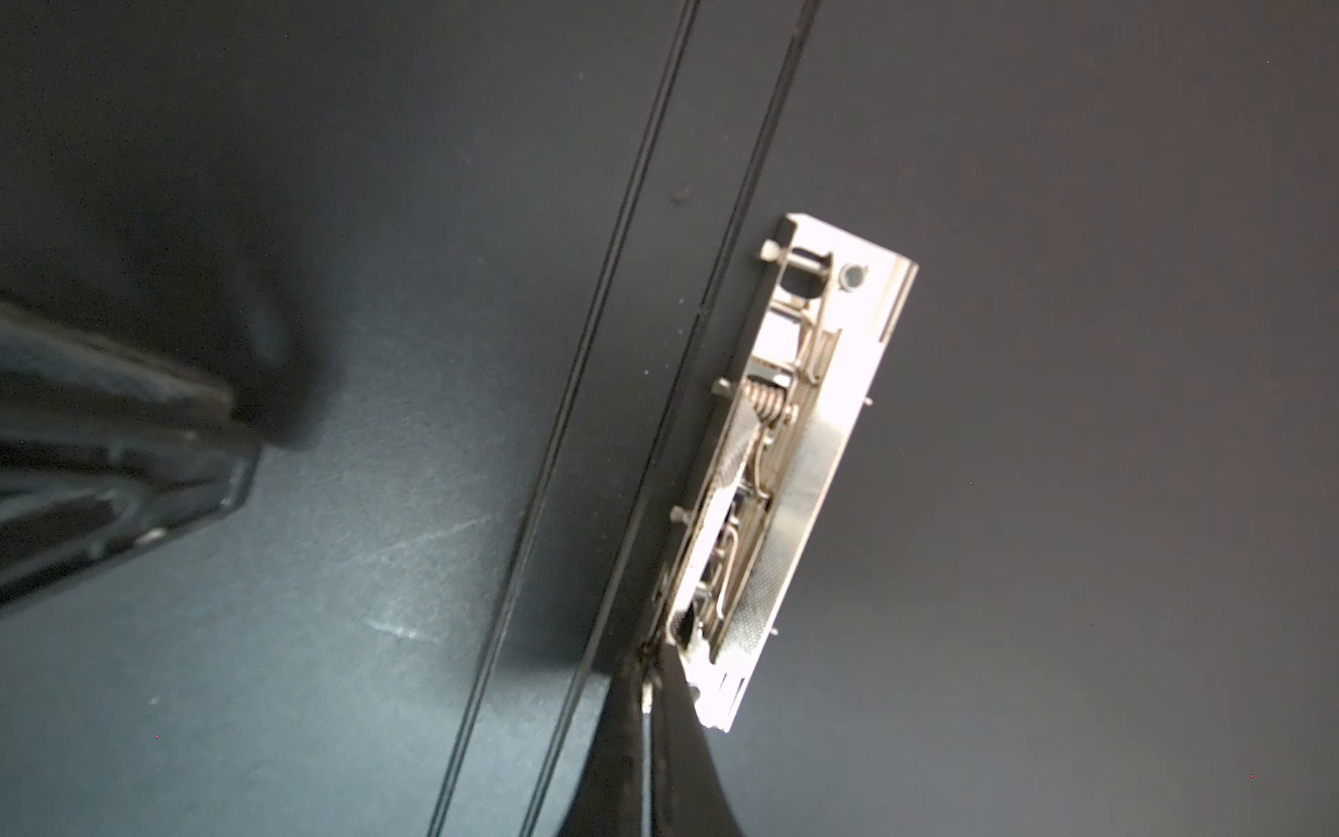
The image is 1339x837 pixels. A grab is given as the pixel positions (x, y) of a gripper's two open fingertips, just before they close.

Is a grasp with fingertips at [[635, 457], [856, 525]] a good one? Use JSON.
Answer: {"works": true}

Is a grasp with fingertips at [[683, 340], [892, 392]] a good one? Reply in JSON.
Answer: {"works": true}

